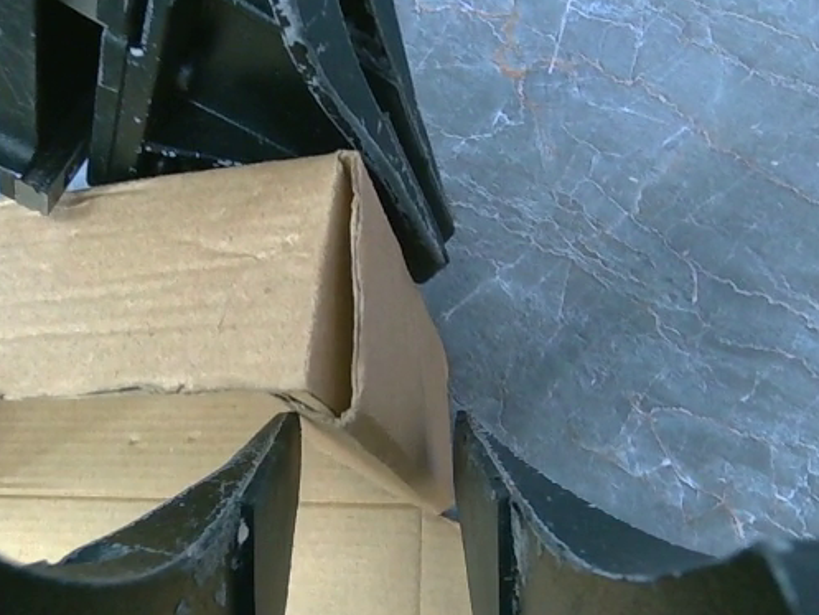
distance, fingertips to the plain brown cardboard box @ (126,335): 60 mm
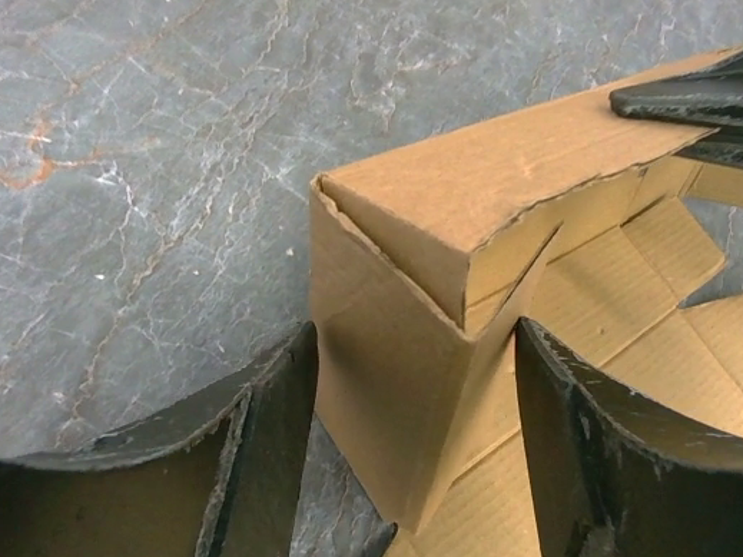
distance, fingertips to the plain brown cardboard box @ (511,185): 53 mm
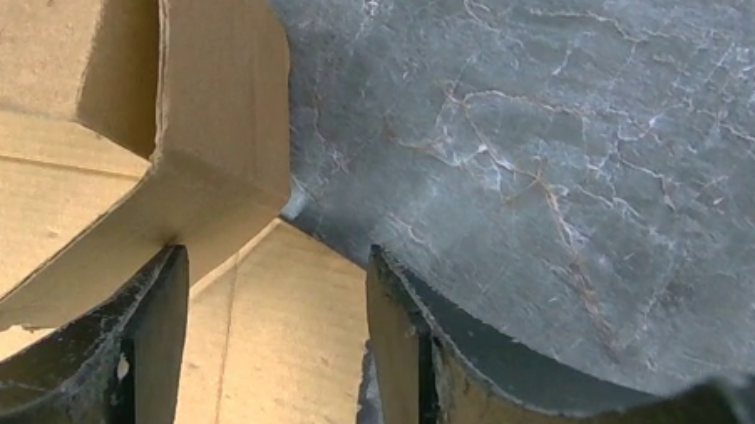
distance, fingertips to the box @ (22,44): 73 mm
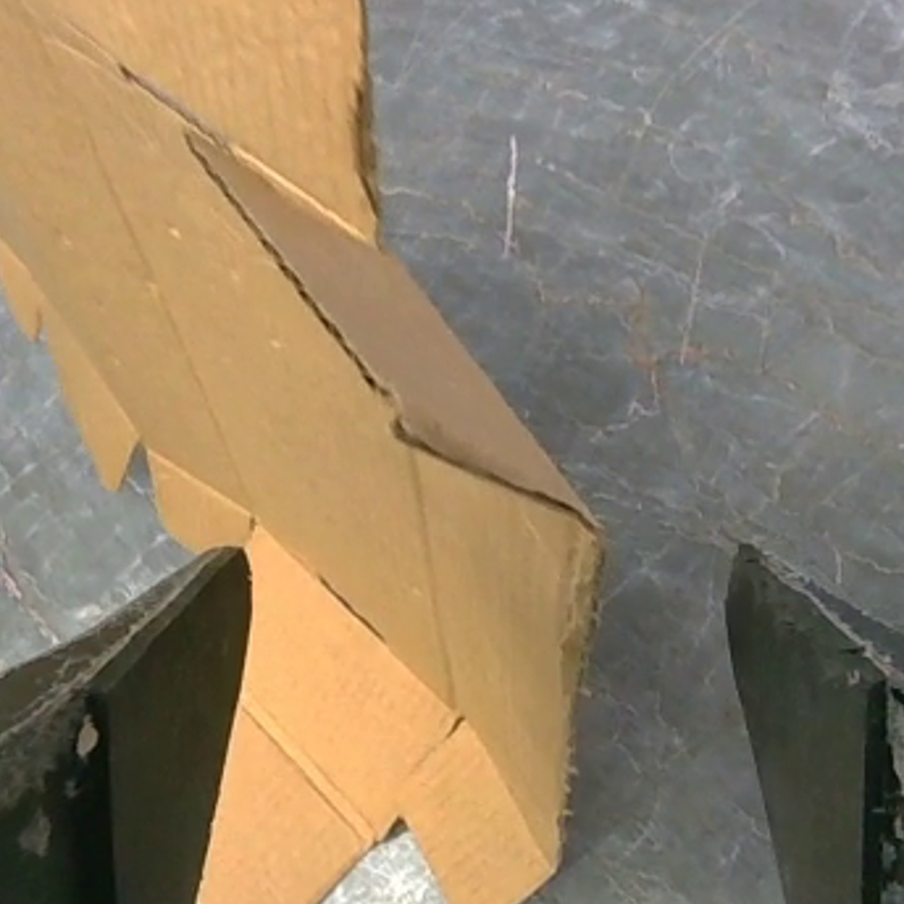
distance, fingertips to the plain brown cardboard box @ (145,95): 85 mm
